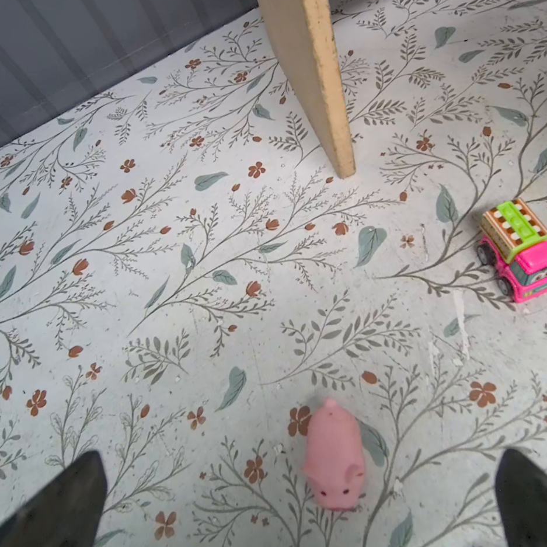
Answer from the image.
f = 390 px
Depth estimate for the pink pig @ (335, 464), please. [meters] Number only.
0.196
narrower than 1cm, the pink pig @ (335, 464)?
no
